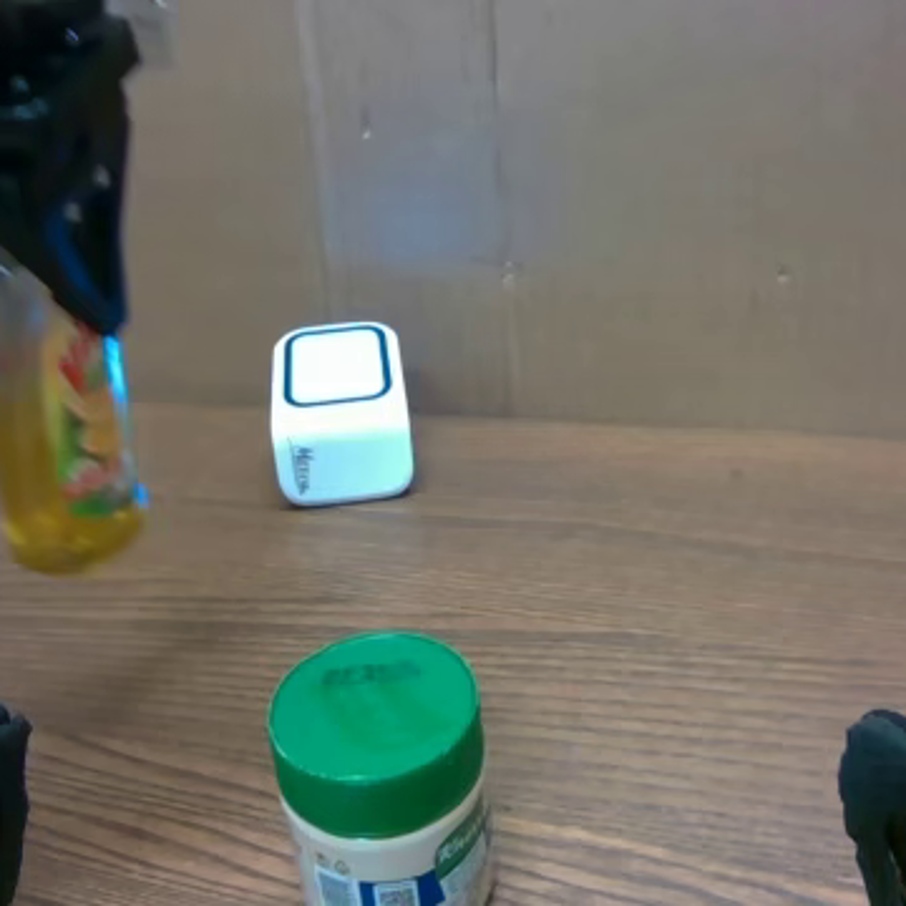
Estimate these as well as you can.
Question: Determine whether the yellow bottle near (49, 368) is positioned to the right of the gripper in the frame.
Answer: nope

Question: What's the approach distance from the fingertips to the yellow bottle near (49, 368), in centimetres?
Answer: Close to 19.3 centimetres.

